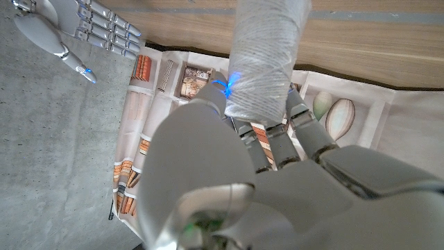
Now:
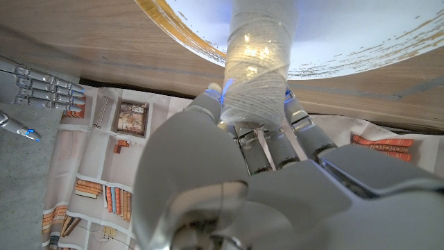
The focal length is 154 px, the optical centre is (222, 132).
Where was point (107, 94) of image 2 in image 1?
[172, 57]
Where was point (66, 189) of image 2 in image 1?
[131, 147]
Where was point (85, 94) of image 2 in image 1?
[151, 57]
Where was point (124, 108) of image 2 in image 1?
[189, 73]
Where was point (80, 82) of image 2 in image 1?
[146, 45]
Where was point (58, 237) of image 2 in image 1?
[124, 187]
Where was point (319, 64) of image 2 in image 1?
out of view
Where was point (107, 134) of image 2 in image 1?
[170, 99]
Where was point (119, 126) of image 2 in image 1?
[182, 92]
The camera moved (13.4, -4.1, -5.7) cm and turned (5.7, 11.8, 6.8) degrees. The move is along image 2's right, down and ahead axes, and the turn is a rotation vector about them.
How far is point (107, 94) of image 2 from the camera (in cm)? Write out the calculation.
Same point in image 1: (172, 57)
Lens distortion: small, but non-square pixels can throw off triangulation
Depth by eye ≈ 70.4 cm
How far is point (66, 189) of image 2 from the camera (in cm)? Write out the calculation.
Same point in image 1: (131, 147)
Lens distortion: small, but non-square pixels can throw off triangulation
Depth by eye ≈ 72.9 cm
